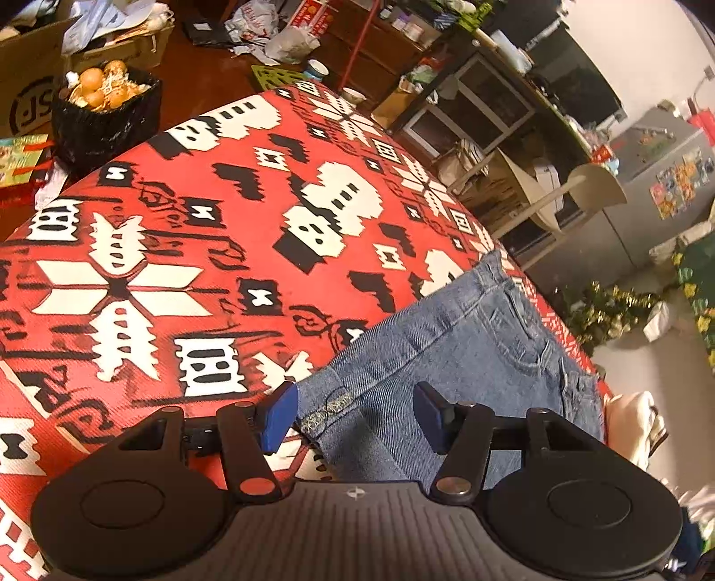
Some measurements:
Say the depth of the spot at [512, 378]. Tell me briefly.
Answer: Measured from the camera, the spot at [512, 378] is 11.6 inches away.
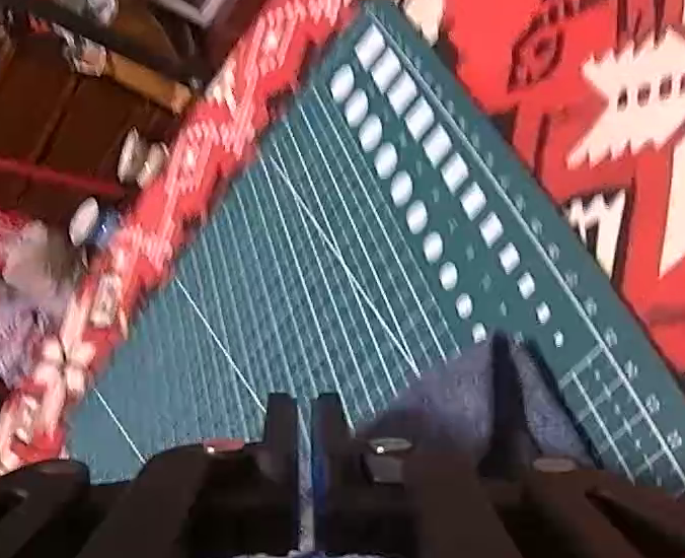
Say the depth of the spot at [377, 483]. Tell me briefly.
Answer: Measured from the camera, the spot at [377, 483] is 3.8 inches away.
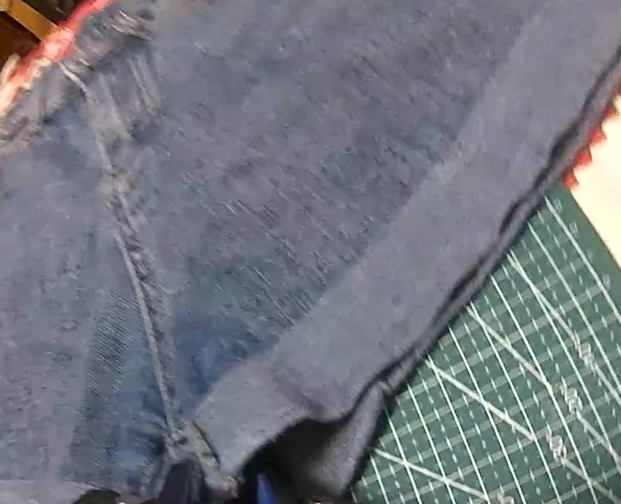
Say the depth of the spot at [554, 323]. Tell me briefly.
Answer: Measured from the camera, the spot at [554, 323] is 6.4 inches away.
